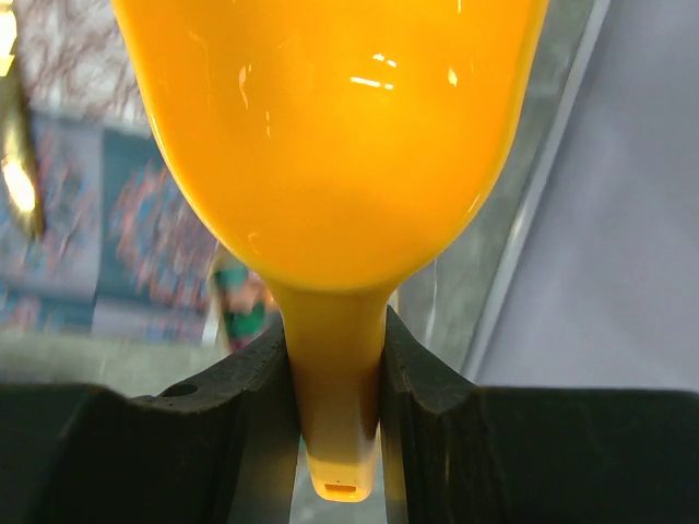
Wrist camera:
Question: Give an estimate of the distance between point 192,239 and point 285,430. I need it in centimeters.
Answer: ~22.1 centimeters

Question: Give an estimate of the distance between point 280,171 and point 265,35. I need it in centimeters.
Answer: ~2.1 centimeters

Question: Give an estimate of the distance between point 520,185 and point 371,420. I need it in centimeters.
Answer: ~24.2 centimeters

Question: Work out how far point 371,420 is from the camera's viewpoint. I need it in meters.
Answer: ~0.117 meters

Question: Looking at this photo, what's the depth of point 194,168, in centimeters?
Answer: ~7.3 centimeters

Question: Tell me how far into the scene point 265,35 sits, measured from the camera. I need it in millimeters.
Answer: ~64 millimeters

